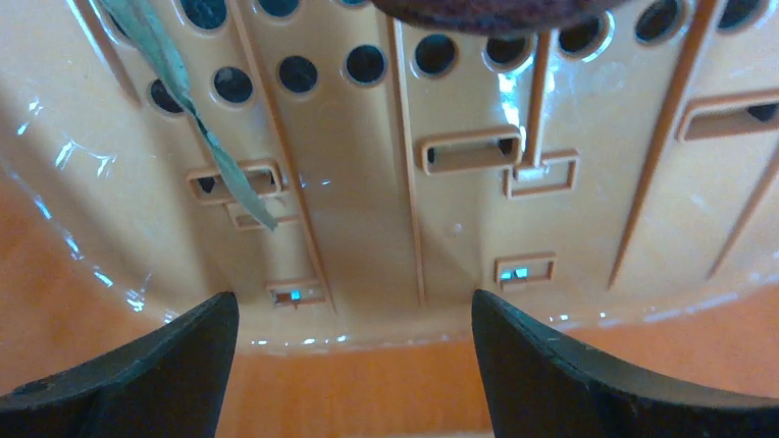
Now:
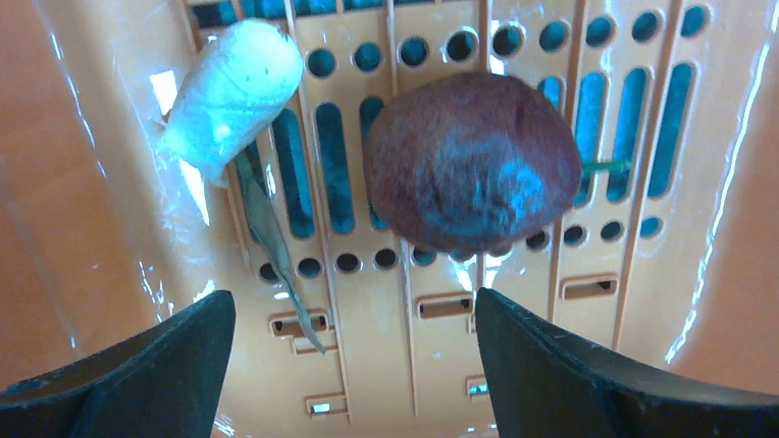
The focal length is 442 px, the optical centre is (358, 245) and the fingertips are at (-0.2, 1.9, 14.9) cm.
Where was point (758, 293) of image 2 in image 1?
out of view
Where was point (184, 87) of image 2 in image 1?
out of view
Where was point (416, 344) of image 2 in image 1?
[422, 213]
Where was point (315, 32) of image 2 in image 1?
out of view
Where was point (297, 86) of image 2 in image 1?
out of view
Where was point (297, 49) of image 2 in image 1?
out of view
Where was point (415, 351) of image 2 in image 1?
[420, 223]
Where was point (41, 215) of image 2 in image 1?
out of view
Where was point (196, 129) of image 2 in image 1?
out of view
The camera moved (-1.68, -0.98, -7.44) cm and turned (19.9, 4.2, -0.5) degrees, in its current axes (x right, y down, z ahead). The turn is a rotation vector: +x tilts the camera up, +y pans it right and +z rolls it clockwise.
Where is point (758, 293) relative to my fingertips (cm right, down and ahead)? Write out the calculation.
Match in image 1: out of view, so can't triangulate
Depth by eye ≈ 17.2 cm
Right of the camera = (x - centre x) × depth / focal length = (758 - 358) × 17.2 / 442 = 15.6 cm
Down from the camera = (y - centre y) × depth / focal length = (293 - 245) × 17.2 / 442 = 1.9 cm
From the fingertips = (right, down, depth) - fingertips = (15.6, 1.9, 17.2) - (-0.2, 1.9, 14.9) = (15.8, 0.0, 2.3) cm
Between the fingers? no
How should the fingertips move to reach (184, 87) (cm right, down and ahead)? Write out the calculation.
Match in image 1: out of view, so can't triangulate
Depth by eye ≈ 13.0 cm
Right of the camera = (x - centre x) × depth / focal length = (184 - 358) × 13.0 / 442 = -5.1 cm
Down from the camera = (y - centre y) × depth / focal length = (87 - 245) × 13.0 / 442 = -4.6 cm
From the fingertips = (right, down, depth) - fingertips = (-5.1, -4.6, 13.0) - (-0.2, 1.9, 14.9) = (-4.9, -6.5, -1.9) cm
Between the fingers? no
